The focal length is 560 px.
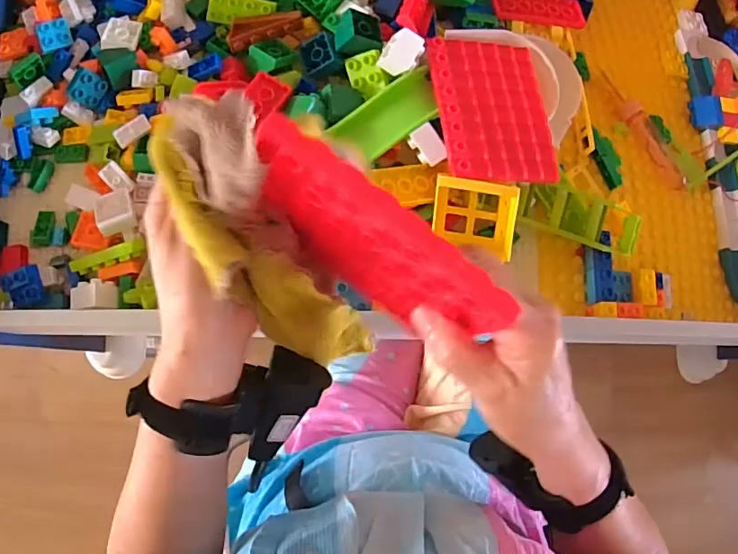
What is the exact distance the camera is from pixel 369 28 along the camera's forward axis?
0.44m

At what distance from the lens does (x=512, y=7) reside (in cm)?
48.5

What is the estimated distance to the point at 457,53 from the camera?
431 mm

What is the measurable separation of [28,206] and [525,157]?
0.44 meters

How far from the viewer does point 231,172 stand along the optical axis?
22.4 cm

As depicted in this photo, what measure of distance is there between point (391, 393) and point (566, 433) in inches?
11.77

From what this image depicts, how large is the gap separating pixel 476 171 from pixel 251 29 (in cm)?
23.0

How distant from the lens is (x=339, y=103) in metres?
0.44

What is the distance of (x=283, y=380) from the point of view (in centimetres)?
32.0

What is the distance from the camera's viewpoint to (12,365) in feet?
3.72

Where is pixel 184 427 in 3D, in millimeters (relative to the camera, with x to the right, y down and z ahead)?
(-101, 82, 284)

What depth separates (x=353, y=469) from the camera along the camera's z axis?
1.398 feet

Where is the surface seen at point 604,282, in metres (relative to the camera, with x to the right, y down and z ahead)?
(0.208, 0.000, 0.457)

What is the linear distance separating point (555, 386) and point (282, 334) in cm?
15.2

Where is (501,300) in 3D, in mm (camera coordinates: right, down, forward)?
(53, 8, 218)

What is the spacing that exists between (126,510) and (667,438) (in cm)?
117.0

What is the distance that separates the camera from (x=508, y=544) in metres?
0.26
